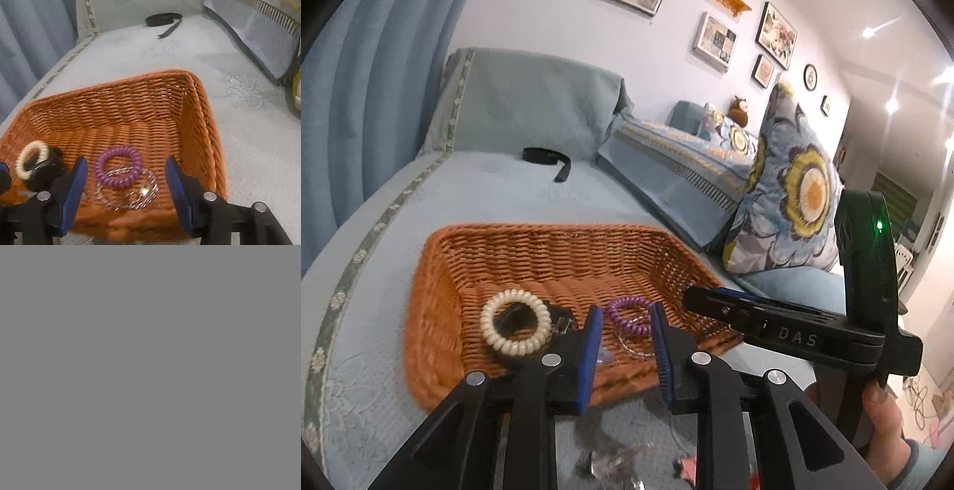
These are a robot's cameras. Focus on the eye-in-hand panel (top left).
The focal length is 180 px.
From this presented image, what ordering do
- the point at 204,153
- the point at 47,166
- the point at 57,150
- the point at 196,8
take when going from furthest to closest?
1. the point at 196,8
2. the point at 57,150
3. the point at 47,166
4. the point at 204,153

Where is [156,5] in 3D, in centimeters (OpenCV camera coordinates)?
(4.8, -60.8, 80.4)

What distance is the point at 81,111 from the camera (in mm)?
263

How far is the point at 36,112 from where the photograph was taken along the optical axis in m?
0.269

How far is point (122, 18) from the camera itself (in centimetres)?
85.8

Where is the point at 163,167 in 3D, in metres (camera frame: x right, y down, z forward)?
(0.015, 0.049, 0.195)

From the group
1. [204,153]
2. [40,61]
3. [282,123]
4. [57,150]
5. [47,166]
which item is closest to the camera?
[204,153]

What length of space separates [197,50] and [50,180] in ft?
1.443

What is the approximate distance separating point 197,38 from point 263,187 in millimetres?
483

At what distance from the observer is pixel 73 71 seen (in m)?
0.518

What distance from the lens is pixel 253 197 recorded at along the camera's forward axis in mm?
159

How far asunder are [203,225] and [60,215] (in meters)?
0.062

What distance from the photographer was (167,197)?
0.556 ft

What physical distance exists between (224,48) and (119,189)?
44.4 cm

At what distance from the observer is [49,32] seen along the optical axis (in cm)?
74.0

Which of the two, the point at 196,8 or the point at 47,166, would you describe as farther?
the point at 196,8

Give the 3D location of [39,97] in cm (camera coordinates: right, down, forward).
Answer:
(-32.0, -7.4, 45.0)

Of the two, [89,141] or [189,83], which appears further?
[89,141]

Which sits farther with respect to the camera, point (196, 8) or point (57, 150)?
point (196, 8)

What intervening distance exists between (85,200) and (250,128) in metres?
0.232

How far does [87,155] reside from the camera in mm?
222

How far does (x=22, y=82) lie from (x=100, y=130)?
0.599 m

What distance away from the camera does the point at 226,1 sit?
1.735 ft
